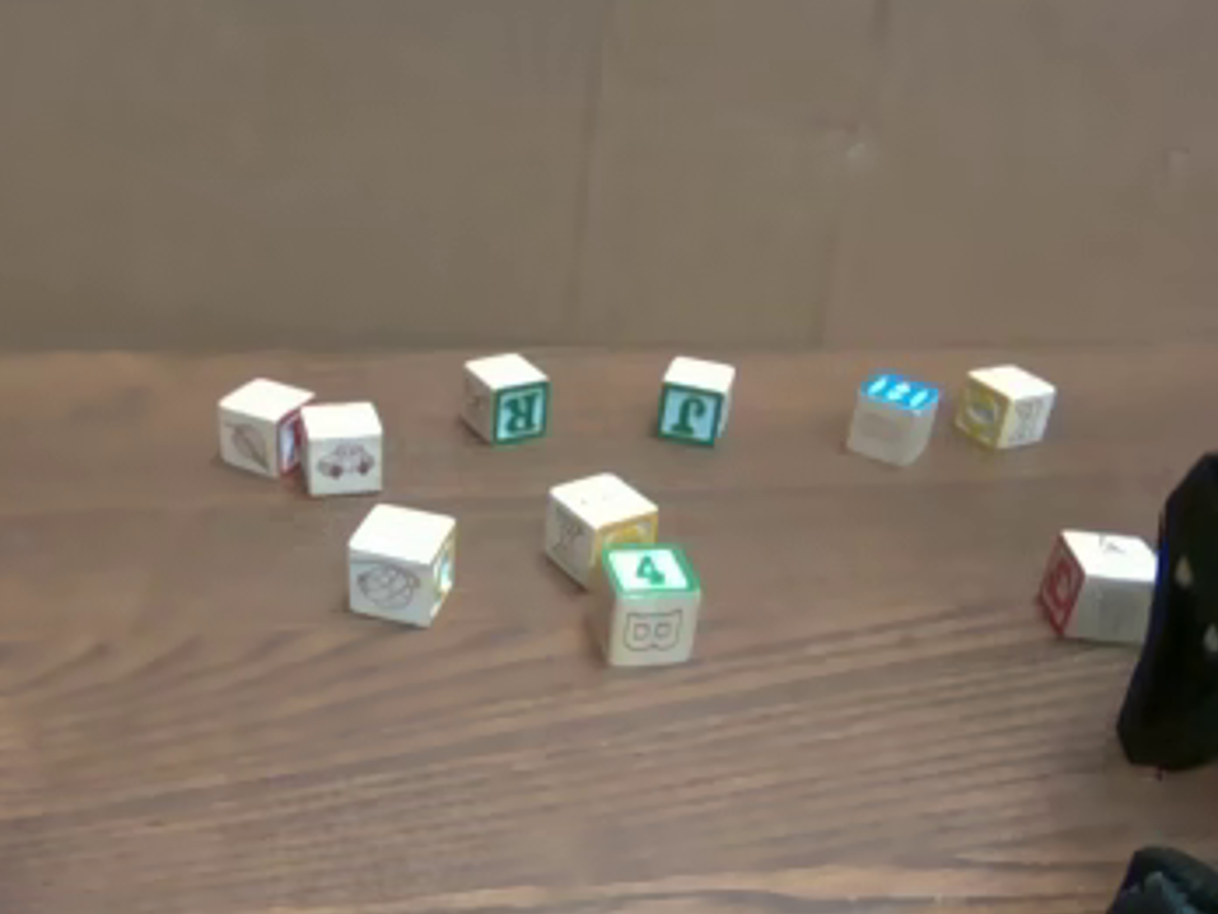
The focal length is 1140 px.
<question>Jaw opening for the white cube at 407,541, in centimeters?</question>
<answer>about 3.5cm</answer>
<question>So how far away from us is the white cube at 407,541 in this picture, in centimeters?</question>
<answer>about 39.8cm</answer>
